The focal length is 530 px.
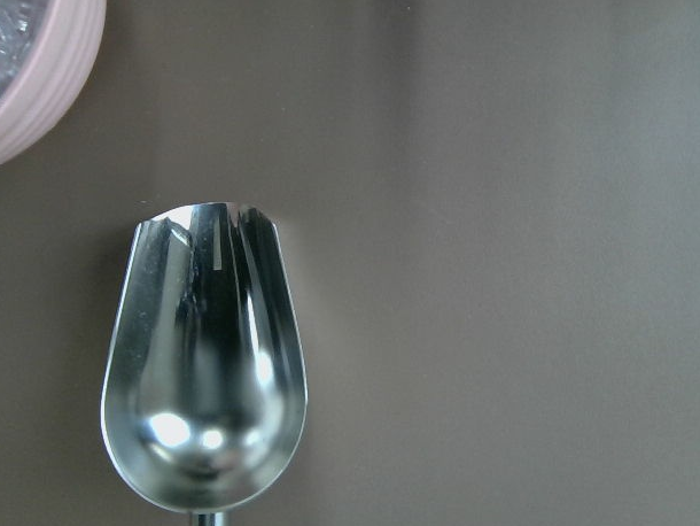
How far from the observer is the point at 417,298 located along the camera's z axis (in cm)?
28.5

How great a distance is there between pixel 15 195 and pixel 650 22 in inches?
13.70

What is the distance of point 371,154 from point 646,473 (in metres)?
0.230

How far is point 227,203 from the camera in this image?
0.910ft

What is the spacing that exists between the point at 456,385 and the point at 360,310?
66mm

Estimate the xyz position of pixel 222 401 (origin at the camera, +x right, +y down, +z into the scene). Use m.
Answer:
(-0.064, 0.069, 0.266)

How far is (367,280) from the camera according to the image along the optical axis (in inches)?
11.24

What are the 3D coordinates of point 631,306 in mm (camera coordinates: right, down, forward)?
(151, 23, 283)

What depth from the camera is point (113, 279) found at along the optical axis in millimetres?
286

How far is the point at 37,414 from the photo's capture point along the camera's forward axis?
11.49 inches

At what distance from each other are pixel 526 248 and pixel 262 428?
16.6 cm

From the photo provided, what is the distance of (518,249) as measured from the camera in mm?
283

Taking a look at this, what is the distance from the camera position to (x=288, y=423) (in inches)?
10.03

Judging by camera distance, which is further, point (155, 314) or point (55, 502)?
point (55, 502)

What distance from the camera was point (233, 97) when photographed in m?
0.281

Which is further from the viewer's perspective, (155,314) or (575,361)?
(575,361)

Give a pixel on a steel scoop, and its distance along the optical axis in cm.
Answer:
(207,379), 26.5 cm

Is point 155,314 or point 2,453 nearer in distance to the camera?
point 155,314
